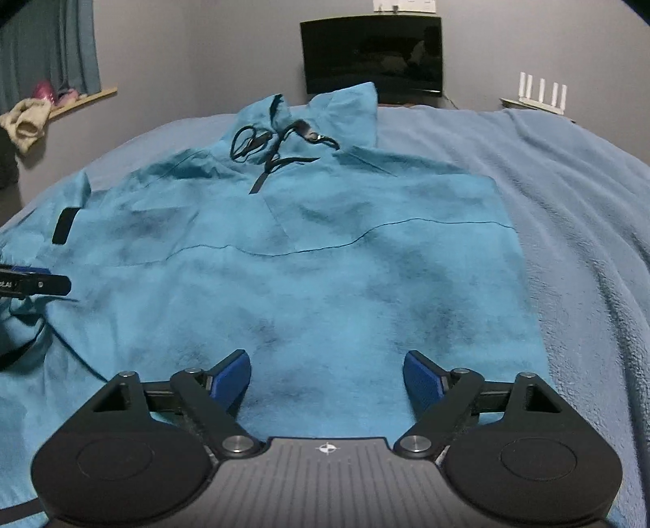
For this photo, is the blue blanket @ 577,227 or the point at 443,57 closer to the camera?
blue blanket @ 577,227
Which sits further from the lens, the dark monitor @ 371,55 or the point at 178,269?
dark monitor @ 371,55
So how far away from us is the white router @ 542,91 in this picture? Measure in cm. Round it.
124
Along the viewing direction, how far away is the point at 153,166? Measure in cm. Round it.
44
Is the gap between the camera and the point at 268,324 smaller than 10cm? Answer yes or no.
No
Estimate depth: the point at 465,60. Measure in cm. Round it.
135
